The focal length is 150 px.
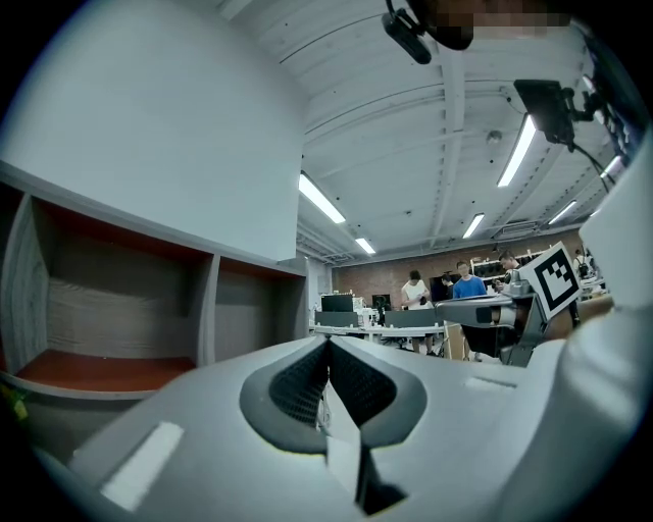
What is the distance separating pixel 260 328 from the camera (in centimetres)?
40.3

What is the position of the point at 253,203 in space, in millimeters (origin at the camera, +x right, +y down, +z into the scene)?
(-224, -178, 441)

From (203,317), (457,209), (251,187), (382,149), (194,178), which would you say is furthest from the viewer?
(457,209)

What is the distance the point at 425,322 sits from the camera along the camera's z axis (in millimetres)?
1751

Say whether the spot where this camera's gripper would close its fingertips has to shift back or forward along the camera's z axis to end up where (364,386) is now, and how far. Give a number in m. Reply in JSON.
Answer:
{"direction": "back", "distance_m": 0.042}

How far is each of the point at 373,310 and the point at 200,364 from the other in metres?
2.776

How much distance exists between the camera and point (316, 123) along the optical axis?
129.4 cm

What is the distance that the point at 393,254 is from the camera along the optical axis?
463.9 cm

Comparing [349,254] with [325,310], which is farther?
[349,254]

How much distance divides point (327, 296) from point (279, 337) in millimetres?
2350

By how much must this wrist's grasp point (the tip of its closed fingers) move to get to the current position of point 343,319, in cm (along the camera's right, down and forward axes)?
(29.1, 92.5, 228.7)

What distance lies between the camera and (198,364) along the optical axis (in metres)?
0.189

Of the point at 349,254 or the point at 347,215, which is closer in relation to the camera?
the point at 347,215

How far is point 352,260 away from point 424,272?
231.0 cm

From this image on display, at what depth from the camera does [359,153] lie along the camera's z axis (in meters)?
1.668

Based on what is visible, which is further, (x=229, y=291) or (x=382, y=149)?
(x=382, y=149)

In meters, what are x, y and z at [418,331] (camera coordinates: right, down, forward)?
(1.229, 0.948, 1.723)

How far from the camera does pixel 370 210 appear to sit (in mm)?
2870

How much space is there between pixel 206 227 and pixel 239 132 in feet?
1.225

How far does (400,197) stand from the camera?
8.031 ft

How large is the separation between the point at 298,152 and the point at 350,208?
2230 millimetres

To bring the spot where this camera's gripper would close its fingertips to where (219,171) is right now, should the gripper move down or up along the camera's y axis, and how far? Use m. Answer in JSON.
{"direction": "up", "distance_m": 0.296}

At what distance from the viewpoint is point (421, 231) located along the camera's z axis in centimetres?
365.6

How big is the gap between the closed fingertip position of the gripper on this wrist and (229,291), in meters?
0.343

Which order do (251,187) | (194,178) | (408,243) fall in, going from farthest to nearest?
(408,243) > (251,187) > (194,178)

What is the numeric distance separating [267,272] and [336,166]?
2008mm

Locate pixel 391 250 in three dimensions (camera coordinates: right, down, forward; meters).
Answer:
(2.101, -0.302, 4.639)
